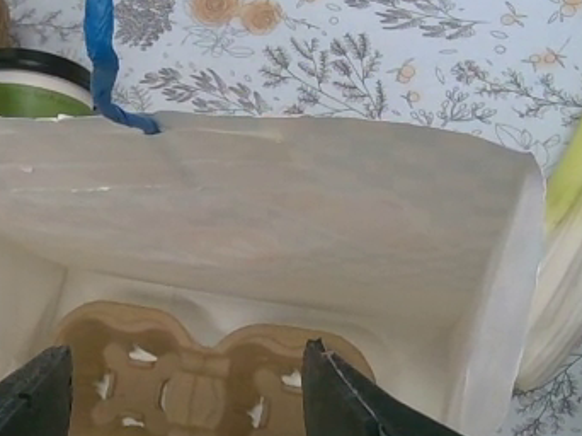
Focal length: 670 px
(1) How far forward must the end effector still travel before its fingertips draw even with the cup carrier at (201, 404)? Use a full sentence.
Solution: The approach-axis offset between the TCP and the cup carrier at (201, 404) is 12.2cm.
